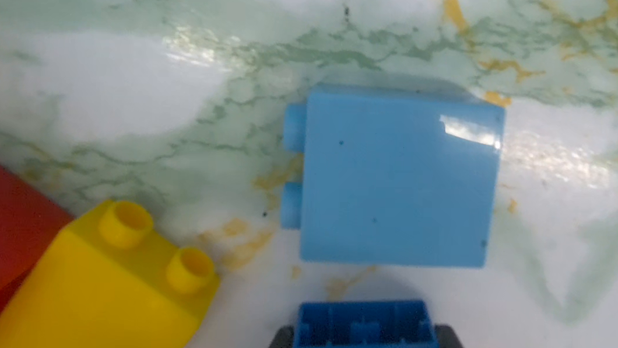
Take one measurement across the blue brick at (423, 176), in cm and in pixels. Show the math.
Actual size: about 3.8 cm
Edge pixels: (303, 172), (496, 180)
Size in pixels = sqrt((496 - 303)^2 + (180 - 172)^2) = 193 px
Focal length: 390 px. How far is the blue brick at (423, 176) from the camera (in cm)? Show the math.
Distance = focal length * actual size / size in pixels = 390 * 3.8 / 193 = 7.7 cm
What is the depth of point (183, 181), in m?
0.09
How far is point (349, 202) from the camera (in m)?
0.08
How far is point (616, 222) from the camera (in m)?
0.10
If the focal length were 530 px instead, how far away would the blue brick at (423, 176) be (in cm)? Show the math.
Distance = focal length * actual size / size in pixels = 530 * 3.8 / 193 = 10.4 cm
